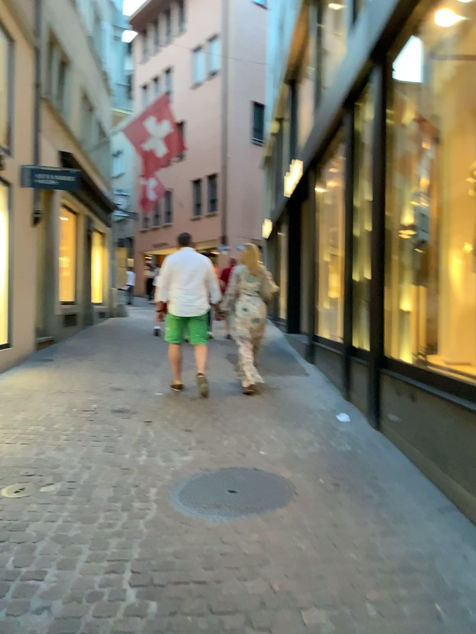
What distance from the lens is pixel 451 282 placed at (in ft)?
14.2

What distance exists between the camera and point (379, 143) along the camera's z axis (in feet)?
14.2

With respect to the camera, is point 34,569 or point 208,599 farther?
point 34,569

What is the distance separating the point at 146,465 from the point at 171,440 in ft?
1.56

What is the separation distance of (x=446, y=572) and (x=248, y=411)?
2.56 m

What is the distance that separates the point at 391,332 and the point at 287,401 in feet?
3.99

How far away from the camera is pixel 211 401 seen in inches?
195

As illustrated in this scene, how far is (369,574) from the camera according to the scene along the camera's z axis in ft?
7.13

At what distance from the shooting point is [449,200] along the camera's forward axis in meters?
3.89

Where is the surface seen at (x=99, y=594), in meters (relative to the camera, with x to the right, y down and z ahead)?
(-0.55, 1.13, 2.10)

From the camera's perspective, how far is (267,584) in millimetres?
2125

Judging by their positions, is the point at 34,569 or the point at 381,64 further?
the point at 381,64

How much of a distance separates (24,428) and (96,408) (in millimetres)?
715

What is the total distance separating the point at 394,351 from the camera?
4164 mm

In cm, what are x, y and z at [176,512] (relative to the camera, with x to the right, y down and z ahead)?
(-32, 107, 278)

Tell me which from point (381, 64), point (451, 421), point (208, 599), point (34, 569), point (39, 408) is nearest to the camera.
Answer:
point (208, 599)

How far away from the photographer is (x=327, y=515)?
2.69 metres

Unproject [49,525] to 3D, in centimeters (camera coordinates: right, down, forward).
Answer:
(-95, 109, 267)

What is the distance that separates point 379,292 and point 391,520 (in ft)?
6.71

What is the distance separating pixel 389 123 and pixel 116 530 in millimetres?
3601

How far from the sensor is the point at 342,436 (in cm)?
394

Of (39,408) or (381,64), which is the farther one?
(39,408)

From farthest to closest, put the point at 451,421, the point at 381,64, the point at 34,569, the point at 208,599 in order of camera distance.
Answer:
the point at 381,64 → the point at 451,421 → the point at 34,569 → the point at 208,599
